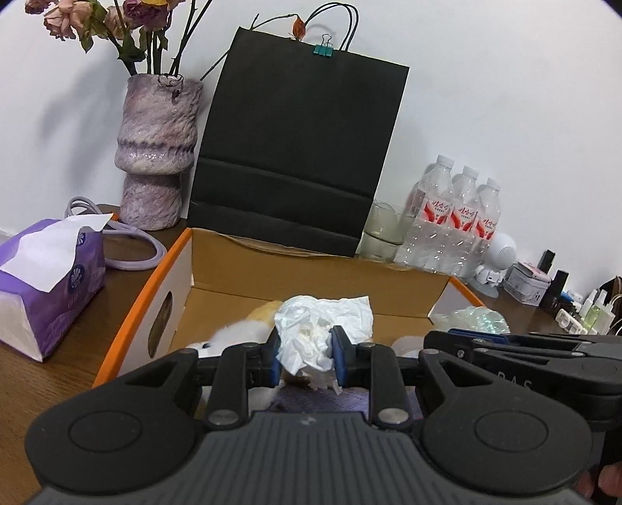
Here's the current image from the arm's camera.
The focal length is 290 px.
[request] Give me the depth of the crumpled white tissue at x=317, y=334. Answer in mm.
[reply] 137 millimetres
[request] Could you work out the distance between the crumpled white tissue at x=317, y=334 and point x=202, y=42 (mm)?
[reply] 515 millimetres
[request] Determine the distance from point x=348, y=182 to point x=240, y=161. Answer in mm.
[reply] 151 millimetres
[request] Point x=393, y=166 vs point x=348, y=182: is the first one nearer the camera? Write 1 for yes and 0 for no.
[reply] 0
